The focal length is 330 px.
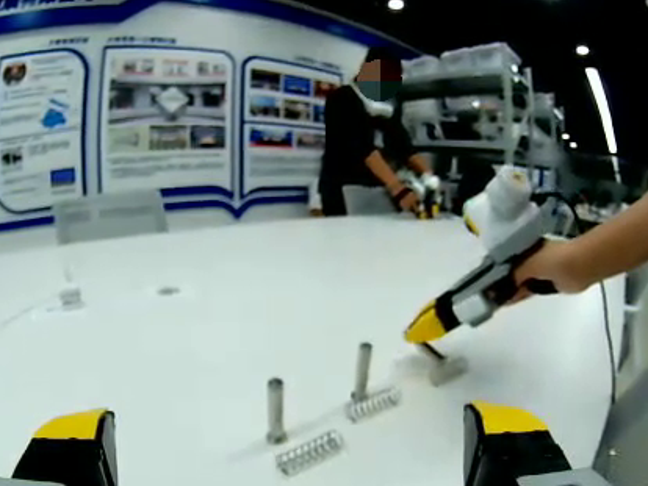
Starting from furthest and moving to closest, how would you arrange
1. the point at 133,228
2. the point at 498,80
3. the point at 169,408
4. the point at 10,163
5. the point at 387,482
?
the point at 498,80, the point at 10,163, the point at 133,228, the point at 169,408, the point at 387,482

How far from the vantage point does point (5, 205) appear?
4.421 ft

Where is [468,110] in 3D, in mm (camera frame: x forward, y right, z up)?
(2915, 1472, 1324)

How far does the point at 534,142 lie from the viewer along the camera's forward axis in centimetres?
251.2

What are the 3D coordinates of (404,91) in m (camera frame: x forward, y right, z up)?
(2.827, 0.782, 1.417)

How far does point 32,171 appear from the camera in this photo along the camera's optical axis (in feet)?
4.703

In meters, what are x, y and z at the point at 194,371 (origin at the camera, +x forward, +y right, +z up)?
(0.307, -0.132, -0.133)

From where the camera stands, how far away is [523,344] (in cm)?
37.8

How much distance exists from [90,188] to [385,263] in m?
1.932

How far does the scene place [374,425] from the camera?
249 mm

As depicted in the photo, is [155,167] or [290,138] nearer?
[155,167]

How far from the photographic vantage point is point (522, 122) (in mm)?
2451

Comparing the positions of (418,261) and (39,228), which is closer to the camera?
(418,261)

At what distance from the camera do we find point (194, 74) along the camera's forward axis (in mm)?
1983

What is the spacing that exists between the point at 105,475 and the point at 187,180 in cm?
230.5

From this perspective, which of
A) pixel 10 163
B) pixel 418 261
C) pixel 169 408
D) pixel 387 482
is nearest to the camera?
pixel 387 482

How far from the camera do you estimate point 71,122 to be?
153.8 cm

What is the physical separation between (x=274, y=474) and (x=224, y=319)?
10.70 inches

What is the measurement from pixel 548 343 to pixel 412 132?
2.599m

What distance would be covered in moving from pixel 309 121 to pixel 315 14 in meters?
1.042

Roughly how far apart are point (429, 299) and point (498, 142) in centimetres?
195.5

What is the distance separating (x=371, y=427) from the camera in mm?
246

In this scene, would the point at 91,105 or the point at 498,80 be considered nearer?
the point at 91,105
